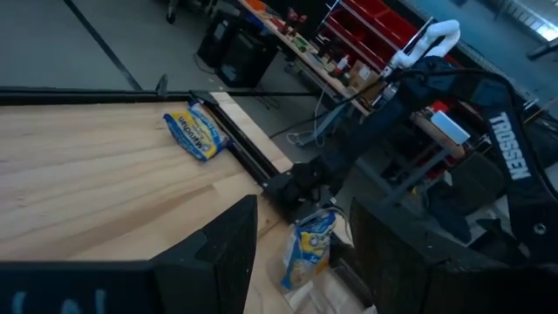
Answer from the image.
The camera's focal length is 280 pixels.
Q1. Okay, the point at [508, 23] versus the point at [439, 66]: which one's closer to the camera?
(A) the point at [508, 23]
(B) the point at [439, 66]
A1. B

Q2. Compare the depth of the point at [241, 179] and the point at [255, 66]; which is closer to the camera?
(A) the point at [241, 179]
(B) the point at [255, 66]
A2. A

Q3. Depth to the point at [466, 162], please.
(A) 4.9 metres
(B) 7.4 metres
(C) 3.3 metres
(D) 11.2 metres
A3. C

